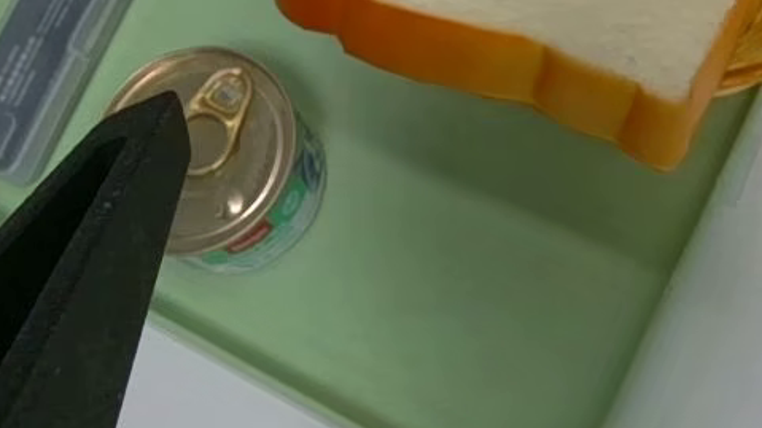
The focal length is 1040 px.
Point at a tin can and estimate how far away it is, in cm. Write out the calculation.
Location: (260, 159)
Edge pixels: (183, 51), (270, 261)
Size in the image = √((270 - 183)² + (261 - 51)²) = 227 px
Physical size ≈ 7.0 cm
Depth = focal length · physical size / size in the image = 1040 · 7.0 / 227 = 32.1 cm
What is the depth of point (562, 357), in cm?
30.6
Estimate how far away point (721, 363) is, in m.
0.299
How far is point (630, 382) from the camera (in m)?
0.301
